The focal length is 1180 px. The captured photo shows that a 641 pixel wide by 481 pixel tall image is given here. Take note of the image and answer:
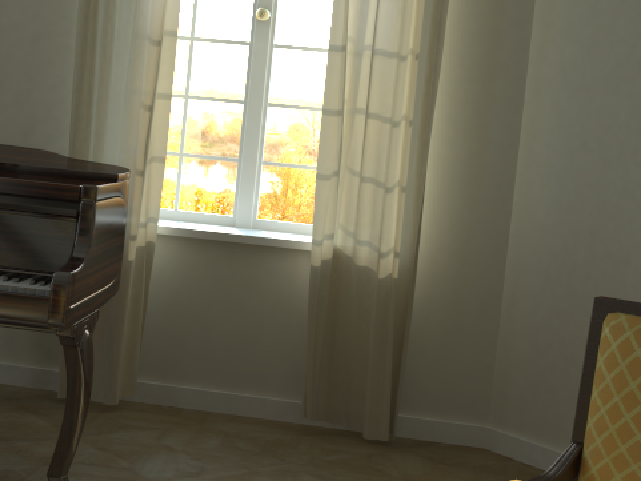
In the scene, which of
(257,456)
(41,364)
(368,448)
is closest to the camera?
(257,456)

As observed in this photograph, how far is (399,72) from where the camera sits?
525 centimetres

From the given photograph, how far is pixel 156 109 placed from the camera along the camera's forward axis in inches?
211

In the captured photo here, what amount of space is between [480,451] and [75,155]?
90.2 inches

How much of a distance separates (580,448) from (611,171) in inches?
102

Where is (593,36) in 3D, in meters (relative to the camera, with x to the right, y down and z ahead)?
(1.17, -0.88, 5.17)

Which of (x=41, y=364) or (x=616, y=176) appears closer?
(x=616, y=176)

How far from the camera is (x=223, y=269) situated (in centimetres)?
559

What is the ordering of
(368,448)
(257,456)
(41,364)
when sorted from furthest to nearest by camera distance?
(41,364), (368,448), (257,456)

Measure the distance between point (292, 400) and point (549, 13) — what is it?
213 centimetres

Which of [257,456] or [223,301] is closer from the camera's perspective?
[257,456]

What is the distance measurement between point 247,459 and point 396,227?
1220 mm

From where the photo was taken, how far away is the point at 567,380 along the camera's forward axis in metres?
5.27

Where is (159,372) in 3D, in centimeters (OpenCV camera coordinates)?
(-77, 63, 566)

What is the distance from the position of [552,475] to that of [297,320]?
301 cm

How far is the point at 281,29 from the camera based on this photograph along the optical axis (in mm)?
5784

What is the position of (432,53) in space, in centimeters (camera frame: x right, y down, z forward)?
(50, -84, 532)

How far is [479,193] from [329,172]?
701mm

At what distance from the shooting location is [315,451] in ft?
17.0

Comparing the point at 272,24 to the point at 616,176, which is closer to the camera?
the point at 616,176

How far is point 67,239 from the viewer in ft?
11.9

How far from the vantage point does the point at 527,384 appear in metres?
5.43

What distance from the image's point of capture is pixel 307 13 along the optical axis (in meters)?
5.77
